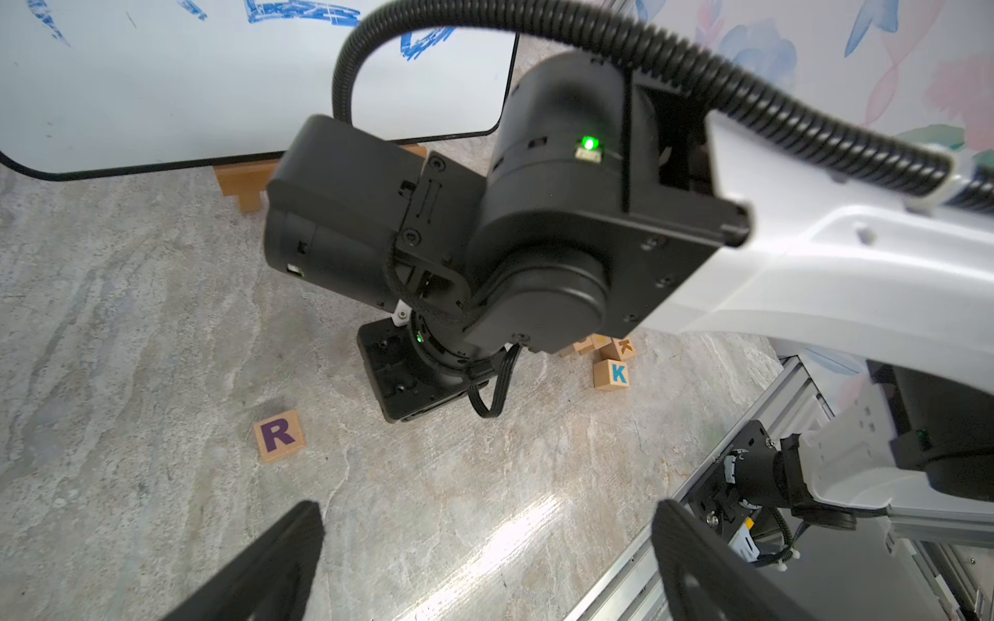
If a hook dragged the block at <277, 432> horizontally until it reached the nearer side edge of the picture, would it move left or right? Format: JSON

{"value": "left"}

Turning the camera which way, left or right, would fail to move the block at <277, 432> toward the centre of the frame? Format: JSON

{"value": "right"}

